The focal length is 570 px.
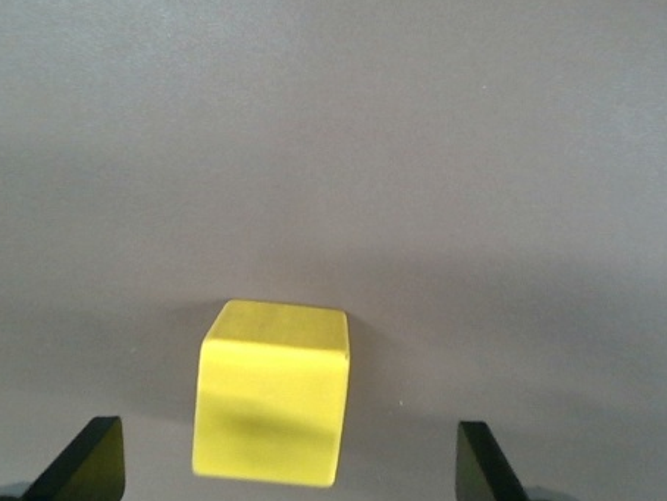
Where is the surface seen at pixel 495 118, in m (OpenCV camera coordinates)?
(0.062, -0.051, 0.216)

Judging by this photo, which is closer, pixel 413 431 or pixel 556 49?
pixel 556 49

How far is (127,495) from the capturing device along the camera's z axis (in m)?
0.250

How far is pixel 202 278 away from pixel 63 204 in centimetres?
6.2

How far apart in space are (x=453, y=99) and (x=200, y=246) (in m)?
0.114

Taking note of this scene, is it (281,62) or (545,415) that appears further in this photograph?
(545,415)

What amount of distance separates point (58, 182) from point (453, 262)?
160mm

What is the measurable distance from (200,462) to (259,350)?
0.043m

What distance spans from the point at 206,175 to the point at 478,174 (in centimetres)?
10.6

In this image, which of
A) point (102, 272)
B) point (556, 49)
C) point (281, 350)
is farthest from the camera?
point (102, 272)

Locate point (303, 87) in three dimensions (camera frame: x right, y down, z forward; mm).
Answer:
(-12, -62, 215)

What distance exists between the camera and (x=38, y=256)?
0.230 metres

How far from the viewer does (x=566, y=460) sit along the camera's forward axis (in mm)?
242

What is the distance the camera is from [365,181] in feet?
0.727

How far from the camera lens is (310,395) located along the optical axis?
18.6 cm

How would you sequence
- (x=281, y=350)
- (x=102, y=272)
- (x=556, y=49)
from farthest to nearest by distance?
(x=102, y=272) → (x=556, y=49) → (x=281, y=350)

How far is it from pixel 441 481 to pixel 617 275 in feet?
0.369

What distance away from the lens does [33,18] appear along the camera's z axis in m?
0.212

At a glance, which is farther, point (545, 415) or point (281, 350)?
point (545, 415)

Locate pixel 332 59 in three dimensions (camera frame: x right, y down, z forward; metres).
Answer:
(0.000, -0.072, 0.213)

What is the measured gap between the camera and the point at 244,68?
0.214 meters

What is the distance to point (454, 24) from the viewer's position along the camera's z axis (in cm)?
20.9

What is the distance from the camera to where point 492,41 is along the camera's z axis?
0.690 feet
